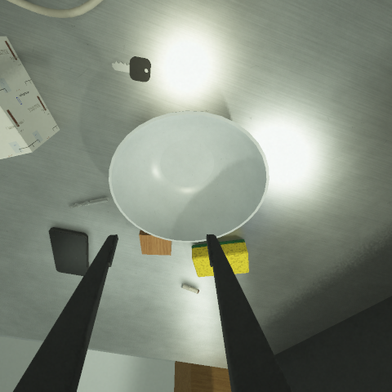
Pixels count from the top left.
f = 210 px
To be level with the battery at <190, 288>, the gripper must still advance 14.0cm.
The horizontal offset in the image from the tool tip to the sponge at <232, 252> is 10.9cm right.
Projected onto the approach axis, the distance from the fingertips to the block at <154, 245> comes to 10.5cm.
